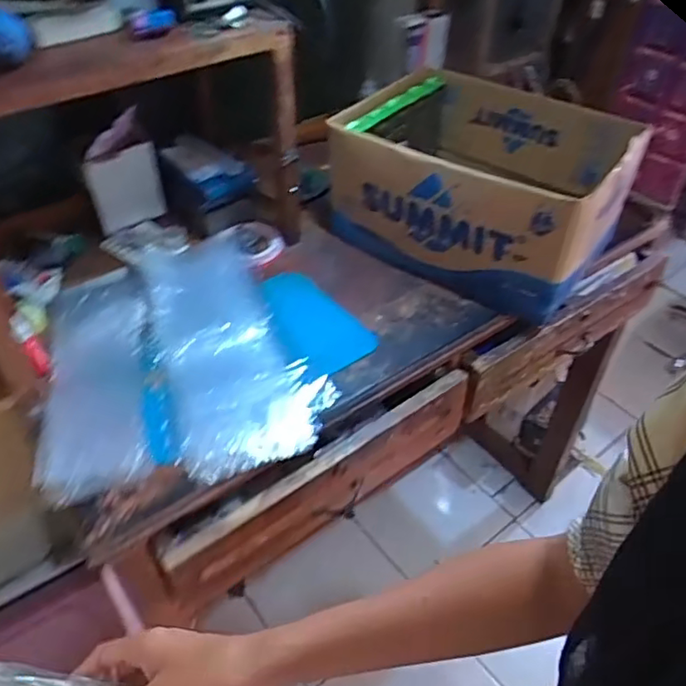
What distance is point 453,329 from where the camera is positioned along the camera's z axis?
2.520ft

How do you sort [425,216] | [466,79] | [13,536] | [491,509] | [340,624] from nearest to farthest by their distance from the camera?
[340,624], [425,216], [466,79], [13,536], [491,509]

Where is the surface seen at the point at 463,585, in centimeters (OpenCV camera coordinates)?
(7.9, 15.9, 40.0)

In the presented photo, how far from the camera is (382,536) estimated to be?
1.350 meters

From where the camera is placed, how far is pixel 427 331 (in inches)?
30.09

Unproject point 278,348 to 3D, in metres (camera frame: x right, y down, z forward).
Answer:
(-0.077, 0.006, 0.727)

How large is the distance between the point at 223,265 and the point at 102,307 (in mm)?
167

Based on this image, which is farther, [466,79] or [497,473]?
[497,473]

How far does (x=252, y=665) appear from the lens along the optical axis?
1.222 feet

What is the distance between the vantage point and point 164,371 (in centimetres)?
69.8

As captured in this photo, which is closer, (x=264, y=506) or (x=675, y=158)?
(x=264, y=506)

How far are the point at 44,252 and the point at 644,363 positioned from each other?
68.18 inches

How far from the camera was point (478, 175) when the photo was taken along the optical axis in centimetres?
68.4

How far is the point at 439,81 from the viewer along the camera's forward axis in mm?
933

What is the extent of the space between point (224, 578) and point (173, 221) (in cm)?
53.2

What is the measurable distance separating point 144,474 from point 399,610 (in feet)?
1.041

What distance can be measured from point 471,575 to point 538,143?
68.6 cm

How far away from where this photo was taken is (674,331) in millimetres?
2017

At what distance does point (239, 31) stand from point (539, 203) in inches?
14.98

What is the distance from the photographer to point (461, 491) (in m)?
1.489

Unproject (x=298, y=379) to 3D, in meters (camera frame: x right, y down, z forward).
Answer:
(-0.051, 0.042, 0.701)

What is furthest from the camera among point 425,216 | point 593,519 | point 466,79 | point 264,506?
point 466,79

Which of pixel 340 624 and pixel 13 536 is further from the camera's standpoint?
pixel 13 536
